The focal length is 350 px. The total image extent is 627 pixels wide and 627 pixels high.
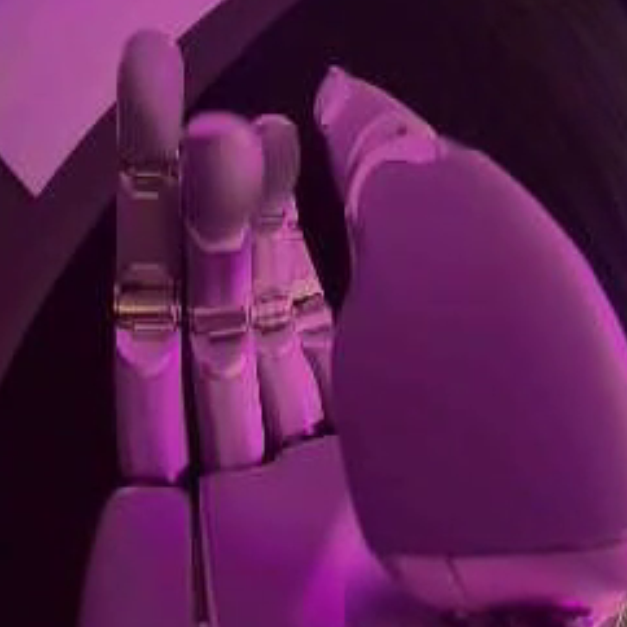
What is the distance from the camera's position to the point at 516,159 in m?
0.828

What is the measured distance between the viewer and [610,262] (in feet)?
2.863

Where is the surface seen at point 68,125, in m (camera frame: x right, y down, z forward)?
(-0.146, -0.077, 0.166)

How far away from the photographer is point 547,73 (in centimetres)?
91.8

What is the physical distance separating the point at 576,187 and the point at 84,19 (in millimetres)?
1226

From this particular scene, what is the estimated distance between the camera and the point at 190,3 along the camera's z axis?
0.191 meters

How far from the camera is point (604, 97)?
3.257ft

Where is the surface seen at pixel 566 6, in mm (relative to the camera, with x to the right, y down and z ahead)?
(1124, -1089, 1031)

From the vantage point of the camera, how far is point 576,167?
34.97 inches

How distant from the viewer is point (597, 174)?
0.911m

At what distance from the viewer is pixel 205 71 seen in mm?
287

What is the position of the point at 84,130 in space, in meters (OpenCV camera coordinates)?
(-0.146, -0.081, 0.182)

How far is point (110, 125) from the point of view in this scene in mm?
213
